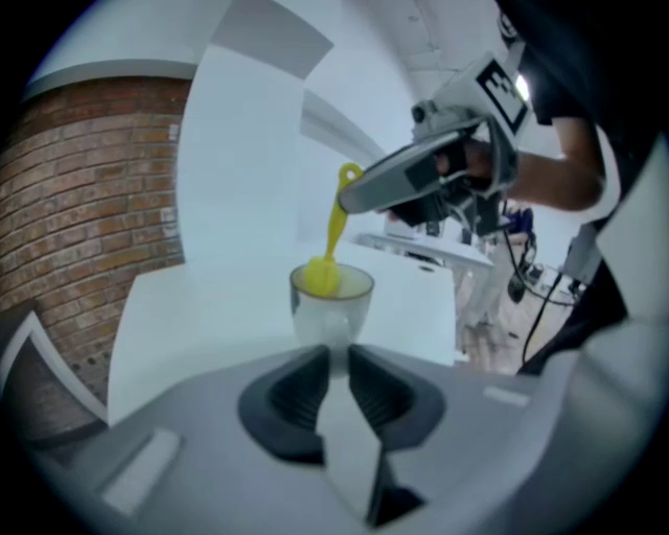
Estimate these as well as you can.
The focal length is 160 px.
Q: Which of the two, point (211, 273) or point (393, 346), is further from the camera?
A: point (211, 273)
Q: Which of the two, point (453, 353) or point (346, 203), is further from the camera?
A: point (453, 353)
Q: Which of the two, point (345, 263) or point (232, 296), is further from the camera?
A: point (345, 263)
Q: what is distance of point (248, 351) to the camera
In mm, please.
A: 156
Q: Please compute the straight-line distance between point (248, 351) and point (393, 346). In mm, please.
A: 178
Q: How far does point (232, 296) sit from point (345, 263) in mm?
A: 314
